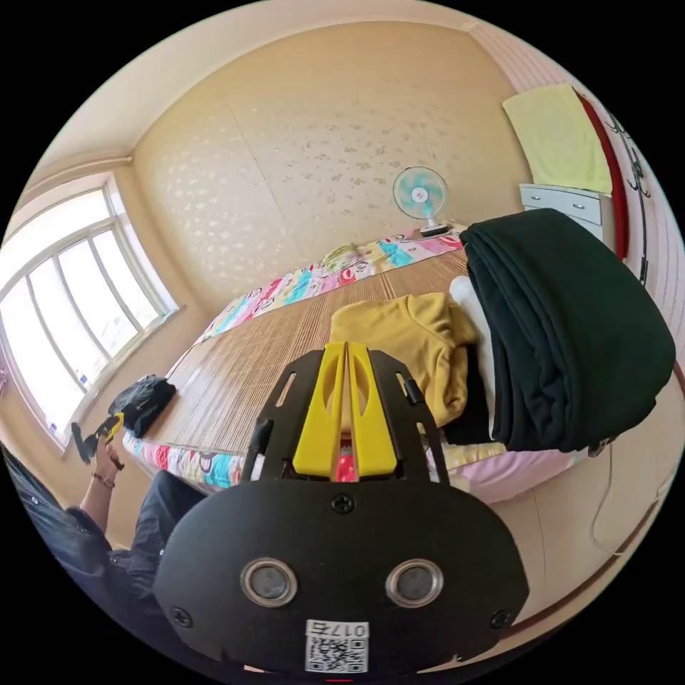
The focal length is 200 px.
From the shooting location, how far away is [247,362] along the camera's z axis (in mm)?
725

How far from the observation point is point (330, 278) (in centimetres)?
118.5

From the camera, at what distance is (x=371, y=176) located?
1.179 metres

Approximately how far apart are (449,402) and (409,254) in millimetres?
1047

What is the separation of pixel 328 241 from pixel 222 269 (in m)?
1.105

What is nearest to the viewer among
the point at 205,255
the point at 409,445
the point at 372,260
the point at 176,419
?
the point at 409,445

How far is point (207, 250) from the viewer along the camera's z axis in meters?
1.586

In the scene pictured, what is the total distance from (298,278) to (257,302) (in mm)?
360

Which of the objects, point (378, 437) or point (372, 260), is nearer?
point (378, 437)

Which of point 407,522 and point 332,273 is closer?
point 407,522

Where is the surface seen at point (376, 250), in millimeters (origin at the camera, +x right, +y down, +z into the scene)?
(262, -700, 1305)

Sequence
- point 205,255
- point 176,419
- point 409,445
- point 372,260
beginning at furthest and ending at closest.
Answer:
point 205,255 → point 372,260 → point 176,419 → point 409,445

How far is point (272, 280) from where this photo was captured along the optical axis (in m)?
1.771

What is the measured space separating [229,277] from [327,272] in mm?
1140

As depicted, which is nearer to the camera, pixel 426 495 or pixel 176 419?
pixel 426 495

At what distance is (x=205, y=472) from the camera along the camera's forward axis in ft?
1.205

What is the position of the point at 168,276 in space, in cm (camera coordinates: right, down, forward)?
(-179.9, -76.2, 156.2)

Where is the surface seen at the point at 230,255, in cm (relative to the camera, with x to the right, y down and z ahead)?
(-104.9, -89.2, 163.0)

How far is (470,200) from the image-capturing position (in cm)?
110.5

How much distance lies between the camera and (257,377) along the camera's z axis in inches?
24.27

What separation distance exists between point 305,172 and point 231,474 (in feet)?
6.033

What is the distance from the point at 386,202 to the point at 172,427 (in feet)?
6.234

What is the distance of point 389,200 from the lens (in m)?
1.279
